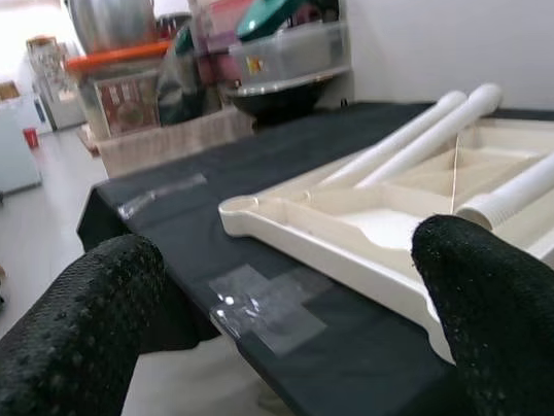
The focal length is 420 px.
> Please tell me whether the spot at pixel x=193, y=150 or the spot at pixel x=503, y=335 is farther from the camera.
spot at pixel x=193, y=150
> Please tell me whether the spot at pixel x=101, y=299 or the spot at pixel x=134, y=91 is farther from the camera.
spot at pixel x=134, y=91
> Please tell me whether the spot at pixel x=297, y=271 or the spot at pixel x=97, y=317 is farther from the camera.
spot at pixel x=297, y=271
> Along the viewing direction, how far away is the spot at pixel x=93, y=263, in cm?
8
